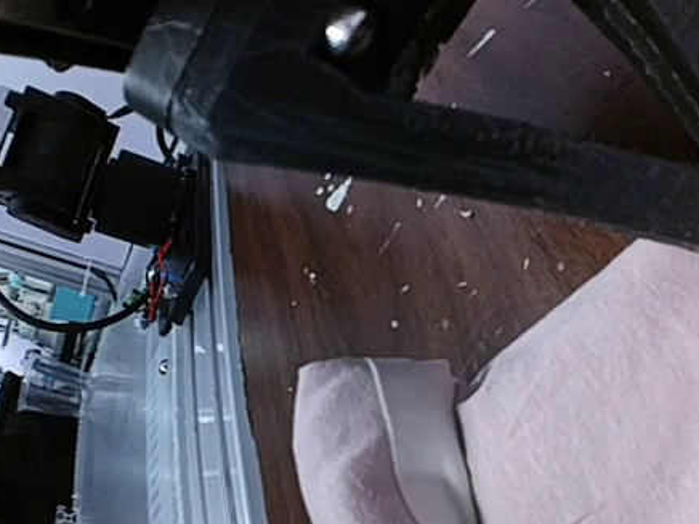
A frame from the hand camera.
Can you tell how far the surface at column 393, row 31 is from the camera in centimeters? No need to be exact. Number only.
6

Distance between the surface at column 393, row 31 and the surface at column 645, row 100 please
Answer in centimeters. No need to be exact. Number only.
6

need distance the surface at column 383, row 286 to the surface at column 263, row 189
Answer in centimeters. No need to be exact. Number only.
14

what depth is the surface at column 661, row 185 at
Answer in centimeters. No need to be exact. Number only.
6

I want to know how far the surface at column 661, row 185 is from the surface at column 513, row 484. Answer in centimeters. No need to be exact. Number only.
6

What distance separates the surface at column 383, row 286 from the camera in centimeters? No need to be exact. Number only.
15

